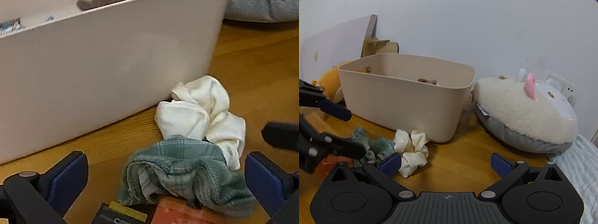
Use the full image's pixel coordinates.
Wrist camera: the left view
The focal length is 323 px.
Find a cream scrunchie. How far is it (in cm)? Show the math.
Position in the image: (205, 115)
Edge pixels: (171, 100), (246, 133)
Size in pixels = √((246 − 171)² + (133 − 100)²) = 82 px
Actual size ≈ 6.2 cm
Depth = focal length × actual size / size in pixels = 323 × 6.2 / 82 = 24.4 cm
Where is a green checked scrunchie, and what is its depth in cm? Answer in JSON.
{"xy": [189, 175], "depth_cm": 15.8}
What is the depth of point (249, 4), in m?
0.339
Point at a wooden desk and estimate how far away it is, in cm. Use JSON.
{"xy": [288, 74], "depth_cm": 33.1}
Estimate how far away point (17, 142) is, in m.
0.203
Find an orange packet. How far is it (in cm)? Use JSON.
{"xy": [183, 222], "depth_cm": 15.1}
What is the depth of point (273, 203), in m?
0.105
